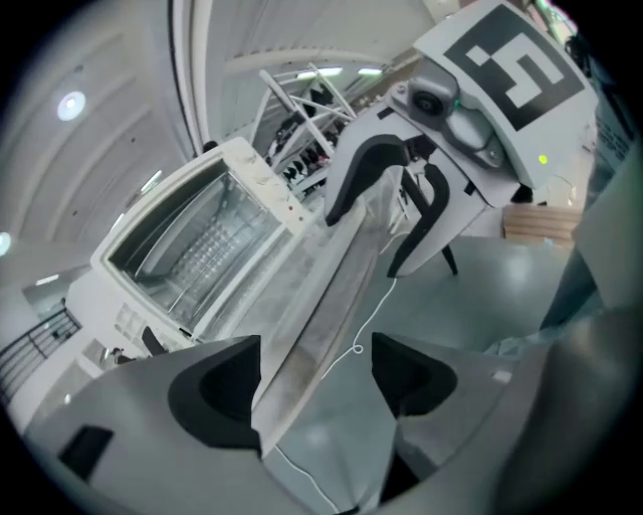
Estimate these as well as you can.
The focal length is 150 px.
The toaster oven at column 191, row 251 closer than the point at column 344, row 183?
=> Nope.
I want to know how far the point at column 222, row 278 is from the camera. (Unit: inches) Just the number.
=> 18.0
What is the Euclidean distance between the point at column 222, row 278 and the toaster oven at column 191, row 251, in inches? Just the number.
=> 5.3
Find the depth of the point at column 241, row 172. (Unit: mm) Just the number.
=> 298
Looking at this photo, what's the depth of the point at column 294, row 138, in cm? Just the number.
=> 108.8
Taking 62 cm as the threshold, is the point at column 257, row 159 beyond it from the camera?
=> Nope.
